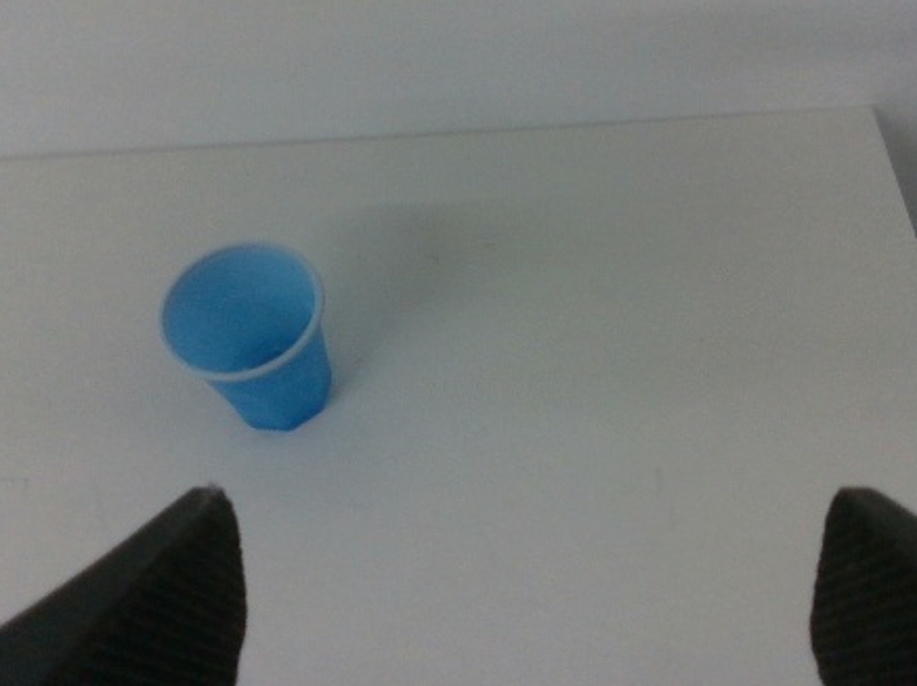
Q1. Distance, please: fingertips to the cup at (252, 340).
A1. approximately 14.8 inches

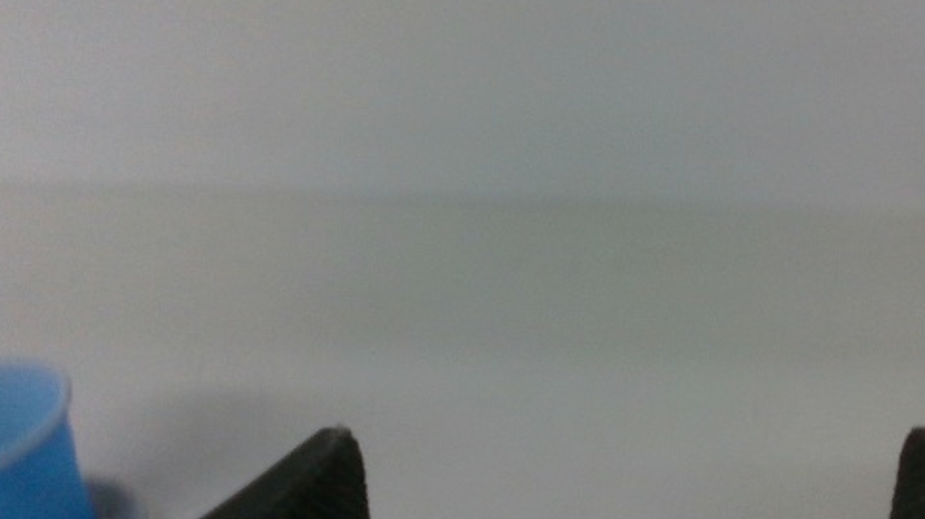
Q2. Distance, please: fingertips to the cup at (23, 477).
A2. approximately 11.8 inches

